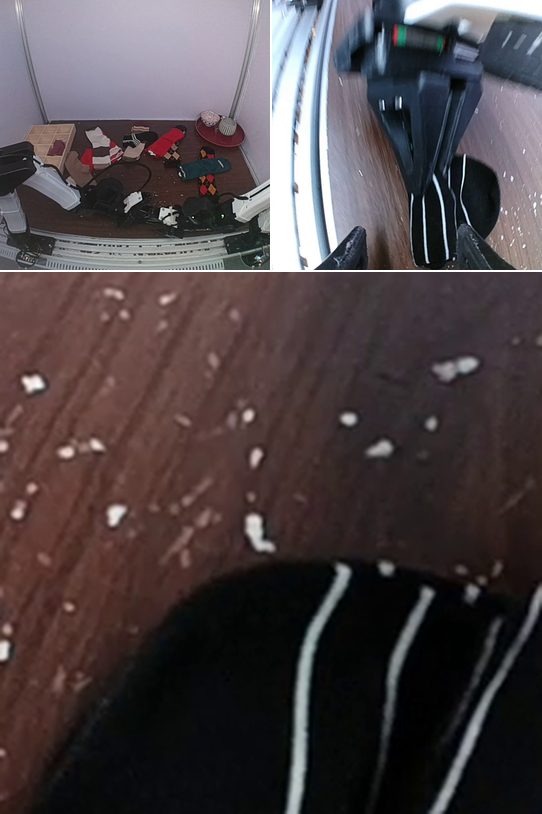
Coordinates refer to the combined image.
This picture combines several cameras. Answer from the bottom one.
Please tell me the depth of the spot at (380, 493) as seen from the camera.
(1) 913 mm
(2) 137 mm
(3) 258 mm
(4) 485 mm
(2) 137 mm
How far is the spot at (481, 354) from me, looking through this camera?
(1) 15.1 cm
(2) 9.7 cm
(1) 15.1 cm
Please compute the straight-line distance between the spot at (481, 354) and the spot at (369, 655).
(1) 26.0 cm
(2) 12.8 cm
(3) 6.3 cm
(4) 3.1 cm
(3) 6.3 cm
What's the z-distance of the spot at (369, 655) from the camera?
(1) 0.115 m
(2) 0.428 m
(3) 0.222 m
(1) 0.115 m
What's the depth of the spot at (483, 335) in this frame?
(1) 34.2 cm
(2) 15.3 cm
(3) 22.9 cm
(2) 15.3 cm
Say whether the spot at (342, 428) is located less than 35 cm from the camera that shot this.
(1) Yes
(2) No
(1) Yes
